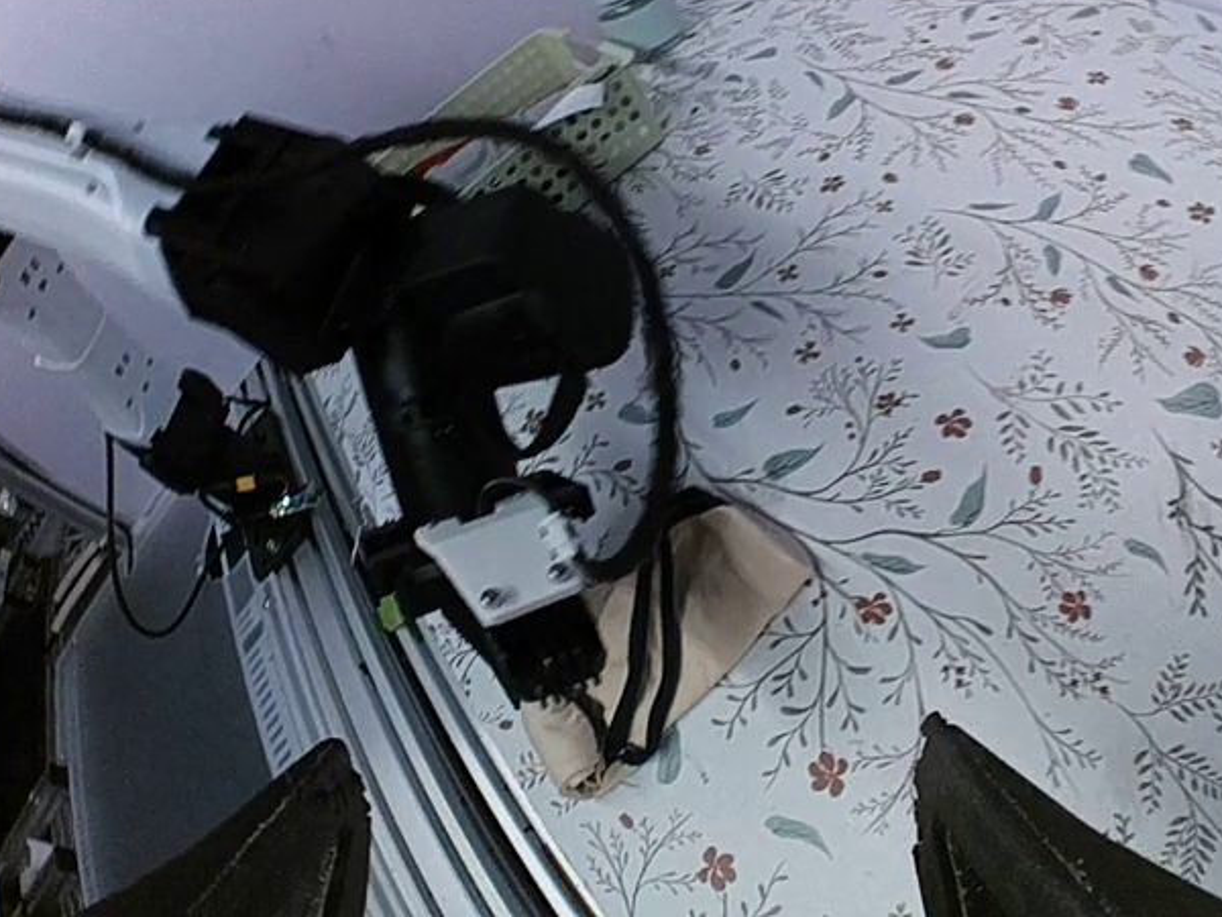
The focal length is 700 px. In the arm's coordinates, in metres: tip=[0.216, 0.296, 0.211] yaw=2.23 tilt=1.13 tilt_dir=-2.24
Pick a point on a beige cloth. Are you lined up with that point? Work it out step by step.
Beige cloth: at (738, 575)
Going straight down, the gripper lands at: (872, 811)
Error right in the image ≈ -0.045 m
Error up in the image ≈ 0.115 m
Image right, in the arm's axes = (cos(yaw), sin(yaw)) = (cos(2.23), sin(2.23)) = (-0.612, 0.790)
Image up, in the arm's axes = (-sin(yaw), cos(yaw)) = (-0.790, -0.612)
Move = error right × image right + error up × image up = -0.045 × (-0.612, 0.790) + 0.115 × (-0.790, -0.612) = (-0.063, -0.106) m
New position = tip + move = (0.216, 0.296) + (-0.063, -0.106) = (0.153, 0.190) m
Distance to move = √((-0.063)² + (-0.106)²) = 0.123 m
Lined up (within 0.02 m)? 0.123 ≥ 0.02, so no
